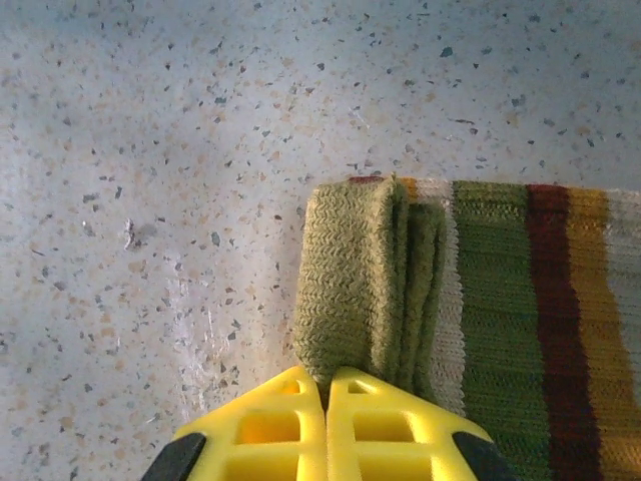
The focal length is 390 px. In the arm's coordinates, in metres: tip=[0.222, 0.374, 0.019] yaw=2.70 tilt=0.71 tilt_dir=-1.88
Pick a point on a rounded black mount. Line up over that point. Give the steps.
Rounded black mount: pixel (175, 461)
Where the gripper would land: (332, 385)
Gap right in the image: about -0.018 m
Gap up in the image: about -0.005 m
Image right, in the arm's axes = (cos(yaw), sin(yaw)) = (cos(2.70), sin(2.70)) = (-0.904, 0.427)
Image up, in the arm's axes = (-sin(yaw), cos(yaw)) = (-0.427, -0.904)
Move = gap right * image right + gap up * image up = -0.018 * (-0.904, 0.427) + (-0.005) * (-0.427, -0.904) = (0.018, -0.003) m
New position = tip + move = (0.222, 0.374) + (0.018, -0.003) = (0.240, 0.371) m
Length of the move = sqrt(0.018^2 + (-0.003)^2) = 0.018 m
Lined up before the move (within 0.02 m)? 0.018 < 0.02, so yes
